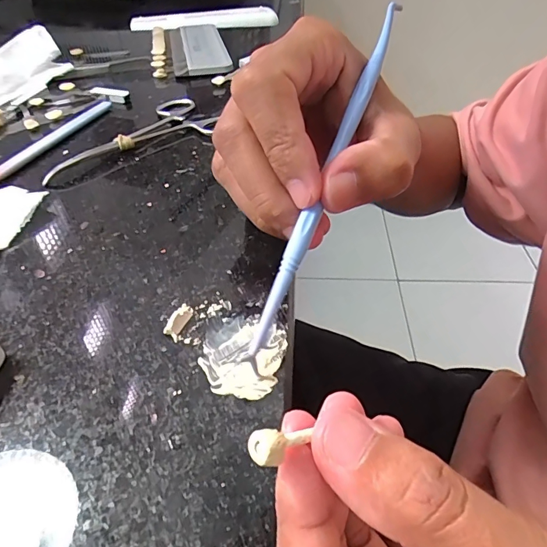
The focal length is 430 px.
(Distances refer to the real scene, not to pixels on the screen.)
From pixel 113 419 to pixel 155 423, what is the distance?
0.044ft

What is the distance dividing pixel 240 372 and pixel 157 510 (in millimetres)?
45

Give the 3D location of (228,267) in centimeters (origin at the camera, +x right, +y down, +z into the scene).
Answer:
(-1.9, -0.2, 17.9)

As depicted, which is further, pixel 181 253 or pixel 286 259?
pixel 181 253

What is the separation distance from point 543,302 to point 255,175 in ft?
0.858

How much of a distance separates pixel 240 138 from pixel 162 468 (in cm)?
10.7

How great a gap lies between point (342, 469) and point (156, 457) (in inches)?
2.17

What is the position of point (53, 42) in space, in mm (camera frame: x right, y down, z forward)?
(-183, -193, 344)

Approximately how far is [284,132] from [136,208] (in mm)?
104

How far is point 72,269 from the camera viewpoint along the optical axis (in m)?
0.179

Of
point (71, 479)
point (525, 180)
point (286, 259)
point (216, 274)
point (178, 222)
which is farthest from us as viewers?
point (525, 180)

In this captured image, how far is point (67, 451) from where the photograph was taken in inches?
4.86

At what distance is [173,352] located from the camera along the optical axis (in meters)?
0.148

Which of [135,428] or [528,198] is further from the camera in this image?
[528,198]

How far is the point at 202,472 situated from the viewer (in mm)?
119

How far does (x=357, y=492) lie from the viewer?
0.096 m

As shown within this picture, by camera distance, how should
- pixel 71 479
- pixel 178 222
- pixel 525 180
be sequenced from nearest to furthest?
pixel 71 479, pixel 178 222, pixel 525 180

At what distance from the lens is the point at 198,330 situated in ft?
0.508

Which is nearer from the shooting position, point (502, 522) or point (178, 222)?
point (502, 522)

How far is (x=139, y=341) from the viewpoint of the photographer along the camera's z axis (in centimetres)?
15.1

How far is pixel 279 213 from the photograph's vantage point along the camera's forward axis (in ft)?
0.491

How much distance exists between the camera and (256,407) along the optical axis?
0.434 ft

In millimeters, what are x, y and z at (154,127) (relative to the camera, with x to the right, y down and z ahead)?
(-76, -93, 267)
